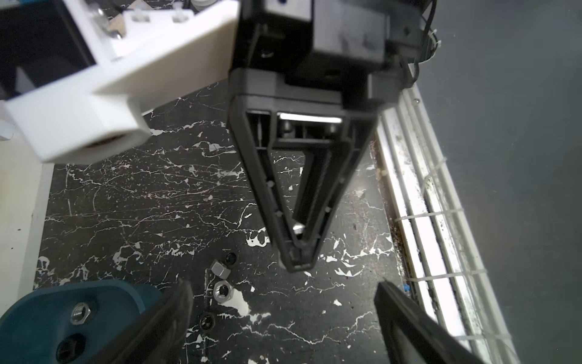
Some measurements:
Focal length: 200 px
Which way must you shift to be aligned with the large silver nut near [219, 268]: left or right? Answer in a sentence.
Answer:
In the photo, the large silver nut near [219, 268] is found to the left of the gripper.
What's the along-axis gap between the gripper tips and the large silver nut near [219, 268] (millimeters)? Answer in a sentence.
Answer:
Ignoring sideways offset, the large silver nut near [219, 268] is ahead of the fingertips along the tool axis by 118 millimeters.
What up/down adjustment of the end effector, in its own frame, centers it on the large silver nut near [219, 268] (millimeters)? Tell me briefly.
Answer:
It's 124 millimeters down.
